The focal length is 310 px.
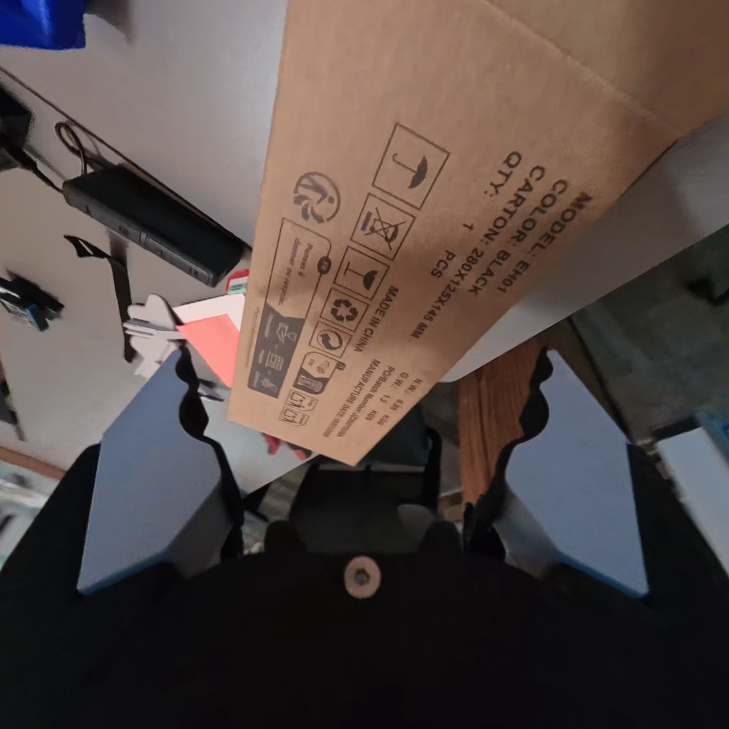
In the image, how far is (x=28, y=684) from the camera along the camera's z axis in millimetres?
42

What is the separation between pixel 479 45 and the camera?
0.293 ft

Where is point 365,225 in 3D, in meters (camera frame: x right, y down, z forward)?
(0.000, -0.060, 0.131)

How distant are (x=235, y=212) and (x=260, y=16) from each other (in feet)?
0.44

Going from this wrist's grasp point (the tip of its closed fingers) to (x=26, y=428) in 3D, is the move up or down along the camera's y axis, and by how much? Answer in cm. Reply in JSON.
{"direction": "down", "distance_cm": 18.7}

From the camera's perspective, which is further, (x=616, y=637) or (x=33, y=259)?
(x=33, y=259)

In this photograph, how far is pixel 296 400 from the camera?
22.9 cm

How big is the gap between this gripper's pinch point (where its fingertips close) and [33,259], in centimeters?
48.9

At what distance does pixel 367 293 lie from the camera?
154mm

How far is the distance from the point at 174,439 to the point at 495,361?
541 millimetres

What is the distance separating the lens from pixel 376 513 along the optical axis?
963 millimetres

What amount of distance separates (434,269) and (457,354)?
54 millimetres

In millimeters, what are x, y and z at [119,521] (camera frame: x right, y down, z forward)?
(-49, 31, 61)

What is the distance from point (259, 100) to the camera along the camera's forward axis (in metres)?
0.23

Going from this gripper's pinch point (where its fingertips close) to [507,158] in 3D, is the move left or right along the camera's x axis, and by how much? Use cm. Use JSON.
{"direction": "right", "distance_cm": 5.0}

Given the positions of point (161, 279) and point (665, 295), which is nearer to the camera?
point (161, 279)

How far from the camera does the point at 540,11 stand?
8.3 centimetres

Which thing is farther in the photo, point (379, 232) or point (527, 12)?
point (379, 232)

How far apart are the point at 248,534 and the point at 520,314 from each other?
3.67 meters

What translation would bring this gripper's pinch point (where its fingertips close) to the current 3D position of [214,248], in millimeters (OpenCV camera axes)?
(-142, -94, 138)

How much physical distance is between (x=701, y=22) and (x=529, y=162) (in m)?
0.04

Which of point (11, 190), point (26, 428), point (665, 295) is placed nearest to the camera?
point (11, 190)

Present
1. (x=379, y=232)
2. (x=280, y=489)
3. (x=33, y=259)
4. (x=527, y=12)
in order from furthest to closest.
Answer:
(x=280, y=489) → (x=33, y=259) → (x=379, y=232) → (x=527, y=12)

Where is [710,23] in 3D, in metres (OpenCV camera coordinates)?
(0.089, -0.087, 0.078)

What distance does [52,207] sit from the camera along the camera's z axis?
1.066ft

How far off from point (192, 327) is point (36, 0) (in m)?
0.28

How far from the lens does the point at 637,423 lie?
1.43 m
